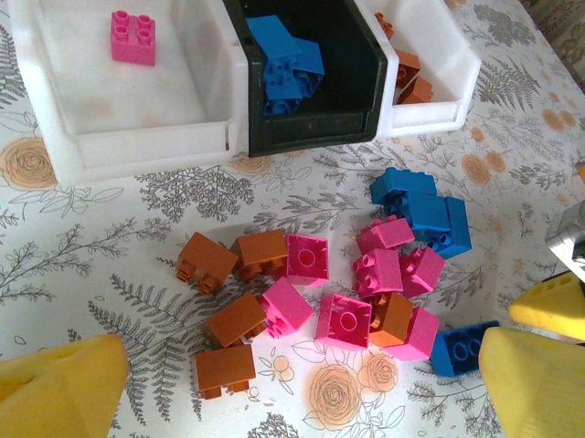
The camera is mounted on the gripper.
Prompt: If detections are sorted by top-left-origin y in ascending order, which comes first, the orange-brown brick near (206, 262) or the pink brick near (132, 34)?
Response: the pink brick

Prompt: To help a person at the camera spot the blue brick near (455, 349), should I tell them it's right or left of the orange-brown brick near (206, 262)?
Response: right

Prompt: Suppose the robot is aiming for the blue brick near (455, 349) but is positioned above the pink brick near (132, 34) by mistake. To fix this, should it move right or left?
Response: right

